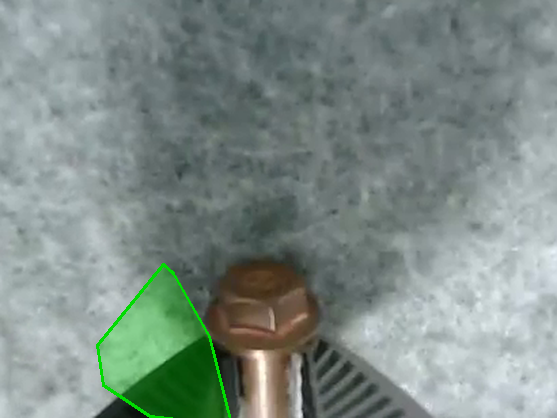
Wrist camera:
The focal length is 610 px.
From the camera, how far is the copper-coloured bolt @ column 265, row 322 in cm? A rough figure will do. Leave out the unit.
10
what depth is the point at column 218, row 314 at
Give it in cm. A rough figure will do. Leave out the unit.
11
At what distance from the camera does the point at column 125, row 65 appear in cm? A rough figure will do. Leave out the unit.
10
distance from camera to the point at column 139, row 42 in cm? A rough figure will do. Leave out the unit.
10
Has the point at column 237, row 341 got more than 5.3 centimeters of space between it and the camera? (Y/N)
Y
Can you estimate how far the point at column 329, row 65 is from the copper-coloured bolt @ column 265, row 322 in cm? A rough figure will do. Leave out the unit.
4
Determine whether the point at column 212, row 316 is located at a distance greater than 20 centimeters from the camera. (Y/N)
N
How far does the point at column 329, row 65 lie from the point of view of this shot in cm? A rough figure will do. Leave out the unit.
10
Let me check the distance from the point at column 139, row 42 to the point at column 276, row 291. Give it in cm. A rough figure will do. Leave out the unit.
5
